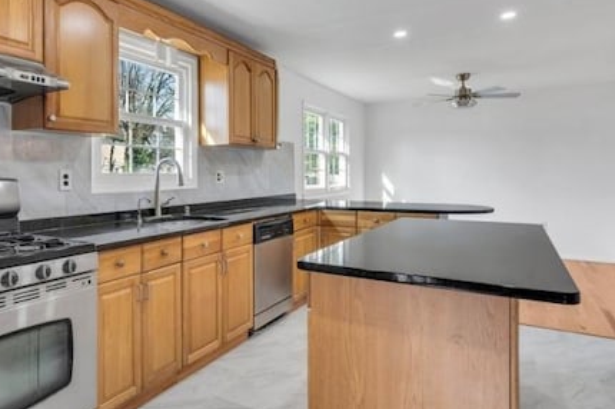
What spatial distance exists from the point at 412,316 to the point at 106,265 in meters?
1.41

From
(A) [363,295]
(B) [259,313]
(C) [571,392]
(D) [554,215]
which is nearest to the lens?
(A) [363,295]

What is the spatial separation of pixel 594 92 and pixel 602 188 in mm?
1310

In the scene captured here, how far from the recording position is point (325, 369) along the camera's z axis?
166 centimetres

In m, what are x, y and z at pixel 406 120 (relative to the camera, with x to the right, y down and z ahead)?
(1.61, -1.40, 7.71)

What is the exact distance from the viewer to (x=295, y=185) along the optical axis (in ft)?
17.9

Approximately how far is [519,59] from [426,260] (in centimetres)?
426

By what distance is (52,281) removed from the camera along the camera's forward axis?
5.83 feet

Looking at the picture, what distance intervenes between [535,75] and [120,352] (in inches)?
226

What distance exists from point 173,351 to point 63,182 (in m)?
1.17

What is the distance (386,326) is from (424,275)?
0.80 feet

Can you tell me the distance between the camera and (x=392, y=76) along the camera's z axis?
5.83m

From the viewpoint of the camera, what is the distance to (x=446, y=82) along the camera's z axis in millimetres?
5525

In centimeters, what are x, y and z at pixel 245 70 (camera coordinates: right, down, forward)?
(-54, -115, 380)

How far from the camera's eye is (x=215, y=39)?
3.39 meters

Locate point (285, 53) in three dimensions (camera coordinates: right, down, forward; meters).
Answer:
(-0.24, -1.55, 4.58)

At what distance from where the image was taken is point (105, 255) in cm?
209

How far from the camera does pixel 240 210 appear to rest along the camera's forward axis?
3.94 meters

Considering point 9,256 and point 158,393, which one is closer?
point 9,256

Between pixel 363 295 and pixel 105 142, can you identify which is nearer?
pixel 363 295

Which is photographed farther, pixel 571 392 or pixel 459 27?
pixel 459 27

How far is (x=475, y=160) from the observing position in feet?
24.1

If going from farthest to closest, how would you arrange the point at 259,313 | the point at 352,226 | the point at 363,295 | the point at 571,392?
the point at 352,226 > the point at 259,313 > the point at 571,392 > the point at 363,295
